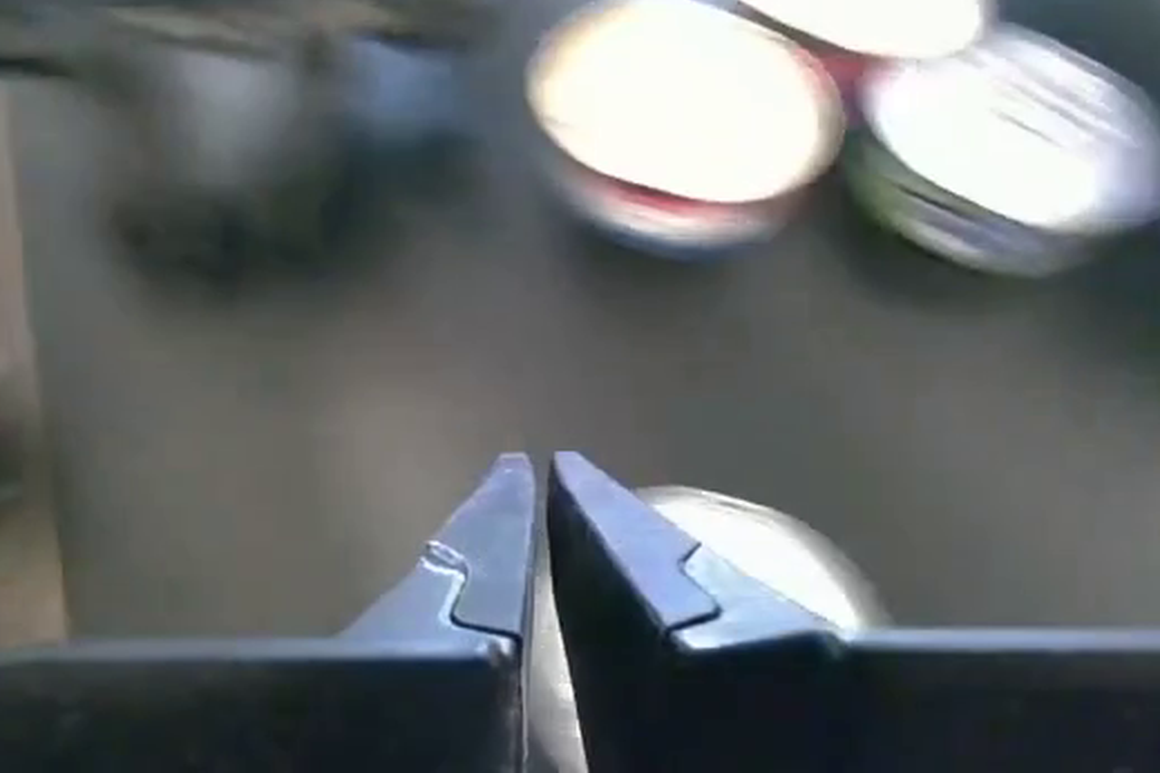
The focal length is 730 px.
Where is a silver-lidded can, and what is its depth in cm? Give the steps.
Location: (1015, 161)
Endpoints: (961, 261), (1067, 49)
Apparent span = √((1067 − 961)² + (261 − 49)²) = 237 px
Actual span ≈ 8.7 cm
Distance = focal length × actual span / apparent span = 730 × 8.7 / 237 = 26.8 cm
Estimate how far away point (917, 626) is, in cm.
22.5
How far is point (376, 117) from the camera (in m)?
0.310
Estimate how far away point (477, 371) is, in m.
0.262
